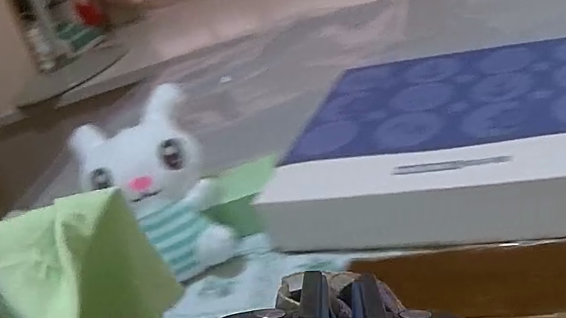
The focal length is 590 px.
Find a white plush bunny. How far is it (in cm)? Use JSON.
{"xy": [149, 159], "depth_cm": 52.2}
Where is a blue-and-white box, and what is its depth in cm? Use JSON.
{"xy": [545, 137], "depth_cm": 45.8}
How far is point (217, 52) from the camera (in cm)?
123.8
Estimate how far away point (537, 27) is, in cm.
80.2
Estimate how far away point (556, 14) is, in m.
0.82
